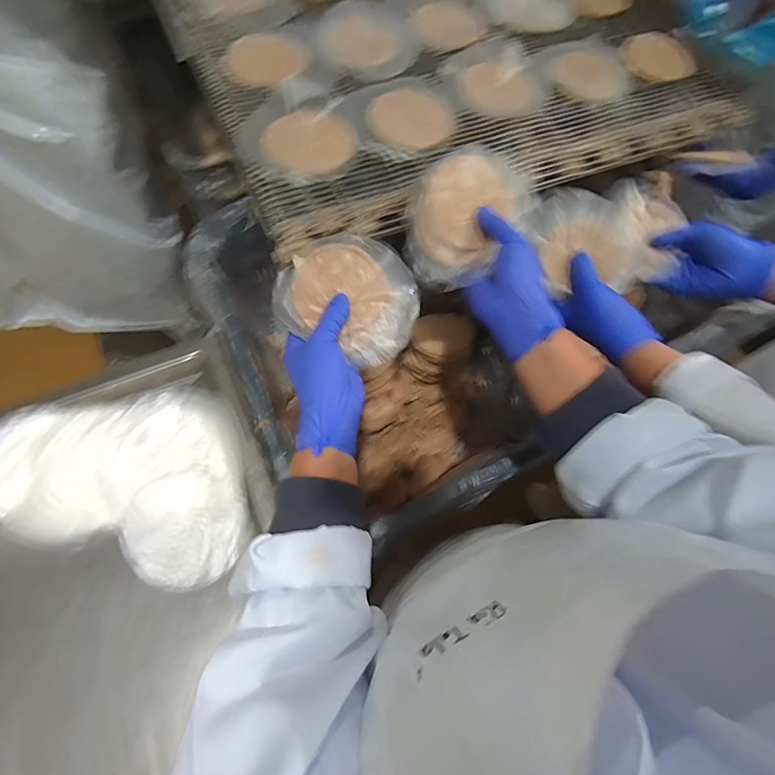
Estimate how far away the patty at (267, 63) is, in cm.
43.7
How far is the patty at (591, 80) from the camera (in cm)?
46.8
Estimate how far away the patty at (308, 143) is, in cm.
38.8
